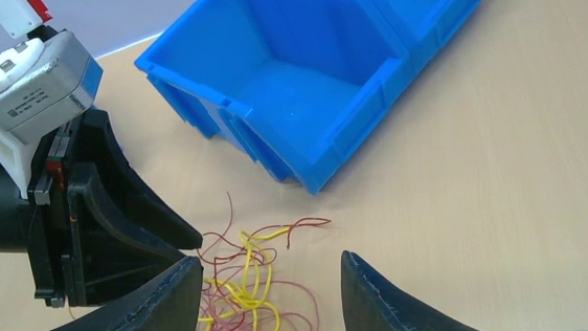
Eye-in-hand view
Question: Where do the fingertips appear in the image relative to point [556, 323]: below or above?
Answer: In the image, the fingertips are above point [556, 323].

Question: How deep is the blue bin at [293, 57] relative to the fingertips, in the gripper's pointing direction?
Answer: 38 centimeters.

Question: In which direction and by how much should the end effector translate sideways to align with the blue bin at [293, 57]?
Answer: That's 2 centimeters right.

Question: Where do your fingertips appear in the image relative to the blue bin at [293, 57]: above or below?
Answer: The fingertips appear below the blue bin at [293, 57] in the image.

